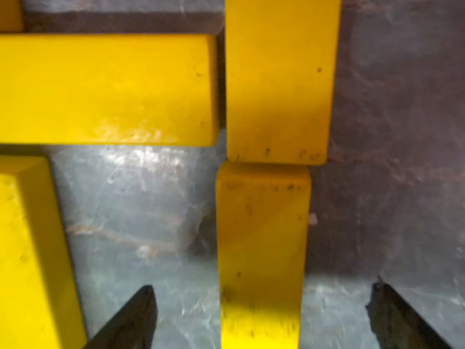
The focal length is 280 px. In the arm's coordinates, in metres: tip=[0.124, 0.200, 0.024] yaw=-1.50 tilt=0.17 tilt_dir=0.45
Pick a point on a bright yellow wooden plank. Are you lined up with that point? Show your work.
Bright yellow wooden plank: at (261, 238)
Where the gripper would land: (264, 295)
Error right in the image ~ -0.001 m
Error up in the image ~ 0.021 m
Image right, in the arm's axes = (cos(yaw), sin(yaw)) = (cos(-1.50), sin(-1.50)) = (0.071, -0.997)
Image up, in the arm's axes = (-sin(yaw), cos(yaw)) = (0.997, 0.071)
Move = error right * image right + error up * image up = -0.001 * (0.071, -0.997) + 0.021 * (0.997, 0.071) = (0.021, 0.002) m
Goal = tip + move = (0.124, 0.200) + (0.021, 0.002) = (0.145, 0.202) m
Distance to move = sqrt(0.021**2 + 0.002**2) = 0.021 m
Lined up (within 0.02 m)? 0.021 >= 0.02, so no
